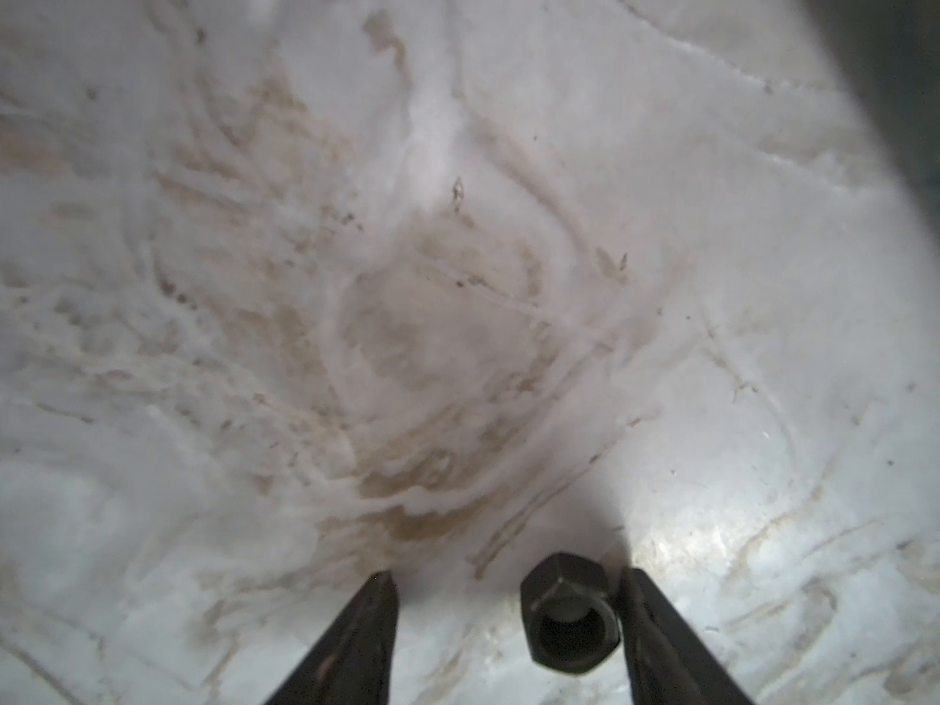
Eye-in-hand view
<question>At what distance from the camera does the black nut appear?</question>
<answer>Roughly 9.2 cm.</answer>
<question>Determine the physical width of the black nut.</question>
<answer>I'd say 2.0 cm.</answer>
